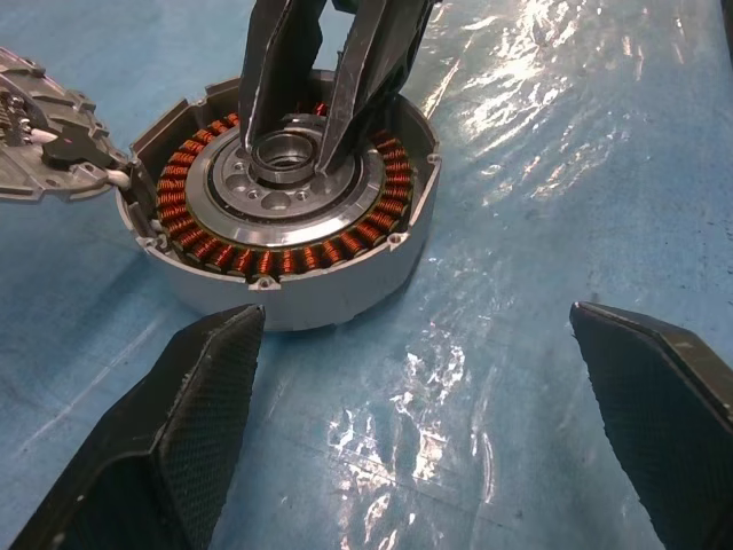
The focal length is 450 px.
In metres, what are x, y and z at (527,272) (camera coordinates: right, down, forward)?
(0.052, -0.002, 0.147)

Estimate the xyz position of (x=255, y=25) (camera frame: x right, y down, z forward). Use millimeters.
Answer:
(-34, -76, 132)

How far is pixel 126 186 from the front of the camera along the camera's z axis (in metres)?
0.123

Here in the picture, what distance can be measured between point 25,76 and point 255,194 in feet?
0.266

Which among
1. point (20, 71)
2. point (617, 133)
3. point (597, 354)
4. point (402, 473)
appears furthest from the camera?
point (617, 133)

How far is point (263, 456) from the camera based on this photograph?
0.373ft

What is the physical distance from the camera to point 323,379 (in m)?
0.126

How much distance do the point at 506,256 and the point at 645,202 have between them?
0.202 ft

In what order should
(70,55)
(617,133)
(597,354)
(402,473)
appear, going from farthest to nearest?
1. (70,55)
2. (617,133)
3. (402,473)
4. (597,354)

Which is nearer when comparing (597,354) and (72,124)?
(597,354)

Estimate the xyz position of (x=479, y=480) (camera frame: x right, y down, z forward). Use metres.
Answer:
(0.027, 0.050, 0.110)

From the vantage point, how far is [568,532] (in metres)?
0.103

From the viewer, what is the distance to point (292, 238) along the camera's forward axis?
121 millimetres

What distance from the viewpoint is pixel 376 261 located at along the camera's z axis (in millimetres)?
113

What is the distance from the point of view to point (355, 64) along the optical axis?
124 millimetres

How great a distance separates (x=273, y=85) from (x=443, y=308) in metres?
0.085

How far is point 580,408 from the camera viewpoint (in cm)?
12.1

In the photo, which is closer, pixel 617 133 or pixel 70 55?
pixel 617 133

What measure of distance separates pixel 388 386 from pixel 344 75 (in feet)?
0.291

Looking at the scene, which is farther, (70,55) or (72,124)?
(70,55)

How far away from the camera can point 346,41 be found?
0.417 feet

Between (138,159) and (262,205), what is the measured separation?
0.043 metres

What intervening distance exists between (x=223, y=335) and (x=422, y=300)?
74mm
